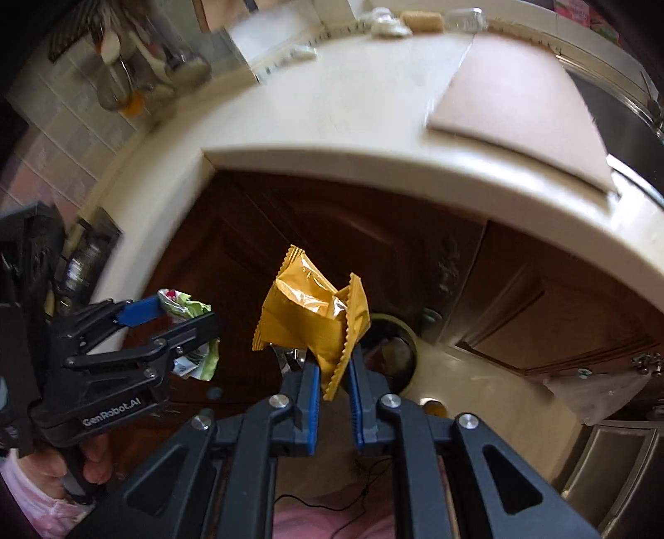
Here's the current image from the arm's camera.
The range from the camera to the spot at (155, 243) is 271 millimetres.
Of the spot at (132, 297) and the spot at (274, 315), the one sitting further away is the spot at (132, 297).
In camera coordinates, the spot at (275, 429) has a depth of 69 millimetres.
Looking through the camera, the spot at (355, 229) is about 321 millimetres away.
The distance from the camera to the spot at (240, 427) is 67 millimetres.
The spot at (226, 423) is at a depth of 70 millimetres.
